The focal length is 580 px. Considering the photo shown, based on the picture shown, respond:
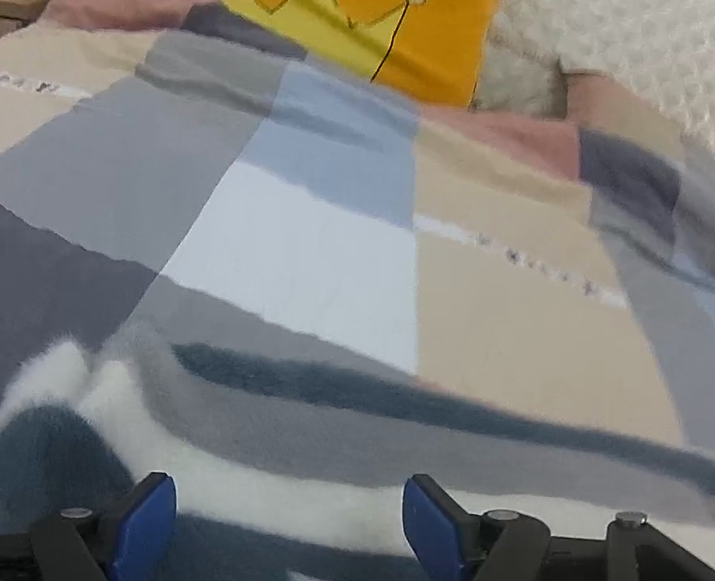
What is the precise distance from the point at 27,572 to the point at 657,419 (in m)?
0.47

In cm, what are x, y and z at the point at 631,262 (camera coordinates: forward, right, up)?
(69.3, 35.1, 4.3)

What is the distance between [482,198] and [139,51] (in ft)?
1.46

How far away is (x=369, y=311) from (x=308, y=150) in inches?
9.72

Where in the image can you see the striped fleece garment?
(291, 438)

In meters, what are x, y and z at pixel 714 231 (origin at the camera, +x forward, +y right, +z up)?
(0.793, 0.562, 0.105)

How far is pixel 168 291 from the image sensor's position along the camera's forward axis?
0.34m

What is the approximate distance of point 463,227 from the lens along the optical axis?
0.58 meters

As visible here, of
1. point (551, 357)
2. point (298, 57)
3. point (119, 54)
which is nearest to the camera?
point (551, 357)

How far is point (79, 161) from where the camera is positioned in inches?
16.59

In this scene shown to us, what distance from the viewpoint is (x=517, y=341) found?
43.9cm

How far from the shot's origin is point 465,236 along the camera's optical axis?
55.9 cm

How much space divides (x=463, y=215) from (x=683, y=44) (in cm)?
79.3

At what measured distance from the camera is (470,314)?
1.461 ft

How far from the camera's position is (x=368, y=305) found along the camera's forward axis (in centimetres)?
40.4

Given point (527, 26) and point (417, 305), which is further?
point (527, 26)

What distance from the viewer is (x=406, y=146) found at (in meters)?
0.68

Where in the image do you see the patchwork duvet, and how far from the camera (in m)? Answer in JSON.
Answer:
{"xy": [308, 235], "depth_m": 0.453}

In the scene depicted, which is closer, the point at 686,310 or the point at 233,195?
the point at 233,195
